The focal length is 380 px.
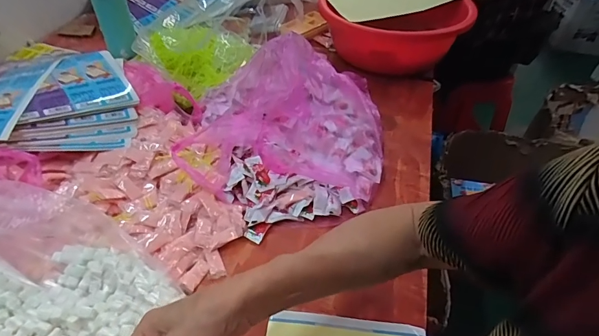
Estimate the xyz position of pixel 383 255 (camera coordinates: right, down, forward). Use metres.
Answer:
(0.081, 0.084, 0.362)

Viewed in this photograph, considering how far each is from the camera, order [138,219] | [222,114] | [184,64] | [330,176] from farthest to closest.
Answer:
1. [184,64]
2. [222,114]
3. [330,176]
4. [138,219]

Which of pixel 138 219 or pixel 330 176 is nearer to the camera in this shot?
pixel 138 219

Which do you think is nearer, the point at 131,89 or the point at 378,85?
the point at 131,89

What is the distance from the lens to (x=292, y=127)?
2.170 ft

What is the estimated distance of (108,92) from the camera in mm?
591

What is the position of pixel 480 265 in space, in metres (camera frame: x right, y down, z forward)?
(0.157, 0.085, 0.327)

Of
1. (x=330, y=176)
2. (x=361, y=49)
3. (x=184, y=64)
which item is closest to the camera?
(x=330, y=176)

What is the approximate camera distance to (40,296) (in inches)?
16.42

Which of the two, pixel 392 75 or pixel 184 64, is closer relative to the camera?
pixel 184 64

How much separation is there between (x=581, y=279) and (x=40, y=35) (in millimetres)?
1115

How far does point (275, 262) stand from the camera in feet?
1.049

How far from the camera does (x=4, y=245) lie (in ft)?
1.478

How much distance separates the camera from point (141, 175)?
534mm

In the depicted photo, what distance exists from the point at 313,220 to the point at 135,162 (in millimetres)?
268

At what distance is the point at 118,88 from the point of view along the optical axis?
0.597m

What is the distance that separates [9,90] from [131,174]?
0.236 meters

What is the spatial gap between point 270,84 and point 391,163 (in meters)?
0.245

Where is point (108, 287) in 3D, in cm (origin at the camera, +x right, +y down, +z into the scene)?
(-21.5, 13.6, 42.6)

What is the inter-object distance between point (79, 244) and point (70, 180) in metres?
0.106

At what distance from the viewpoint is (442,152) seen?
3.907ft

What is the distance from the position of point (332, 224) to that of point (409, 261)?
6.53 inches

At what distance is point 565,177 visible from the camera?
25.2cm
